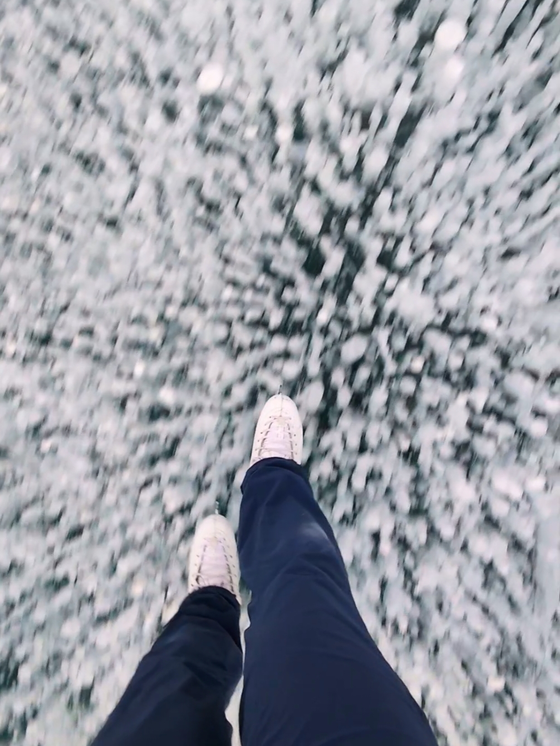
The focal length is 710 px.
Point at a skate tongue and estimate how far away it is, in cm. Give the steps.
Position in the image: (214, 567)
Edge pixels: (212, 541), (216, 585)
Size in the image = sqrt((216 - 212)^2 + (585 - 541)^2) = 44 px
Real size: about 8.5 cm
Distance = focal length * real size / size in the image = 710 * 8.5 / 44 = 137.2 cm
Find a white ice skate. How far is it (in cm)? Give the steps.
Position in the image: (214, 556)
Edge pixels: (212, 515), (216, 585)
Size in the image = sqrt((216 - 212)^2 + (585 - 515)^2) = 70 px
Real size: about 13.5 cm
Distance = focal length * real size / size in the image = 710 * 13.5 / 70 = 136.9 cm
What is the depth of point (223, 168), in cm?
144.2
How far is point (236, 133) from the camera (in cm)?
144.1
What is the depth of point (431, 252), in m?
1.378
